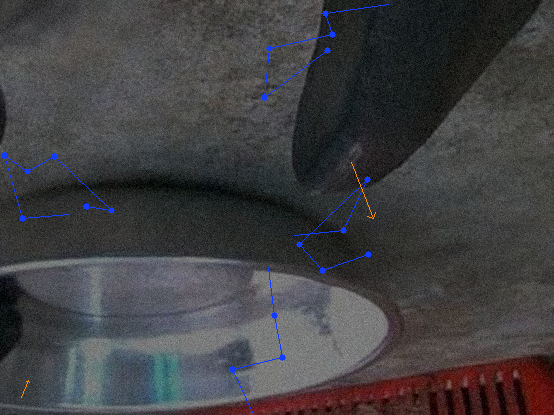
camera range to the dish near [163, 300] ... 27 cm.
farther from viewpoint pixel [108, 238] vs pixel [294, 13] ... Pixel [108, 238].
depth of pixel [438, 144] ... 18 cm.
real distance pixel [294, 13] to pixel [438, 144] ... 7 cm.
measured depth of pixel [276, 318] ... 28 cm.
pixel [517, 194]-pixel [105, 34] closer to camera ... Pixel [105, 34].
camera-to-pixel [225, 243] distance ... 18 cm.
